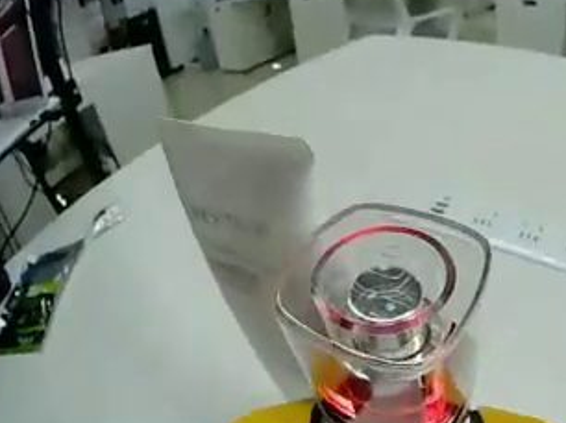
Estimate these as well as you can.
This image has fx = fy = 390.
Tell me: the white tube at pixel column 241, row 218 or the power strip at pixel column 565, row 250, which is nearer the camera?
The white tube, I think.

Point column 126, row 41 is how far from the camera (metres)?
It's about 3.937 m away.

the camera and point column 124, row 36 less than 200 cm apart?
nope

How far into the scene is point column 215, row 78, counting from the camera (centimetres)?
Around 355.5 cm.

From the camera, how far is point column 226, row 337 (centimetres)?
It's 28.1 cm away.

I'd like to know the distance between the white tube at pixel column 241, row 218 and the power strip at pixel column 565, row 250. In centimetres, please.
I get 27.8 cm.

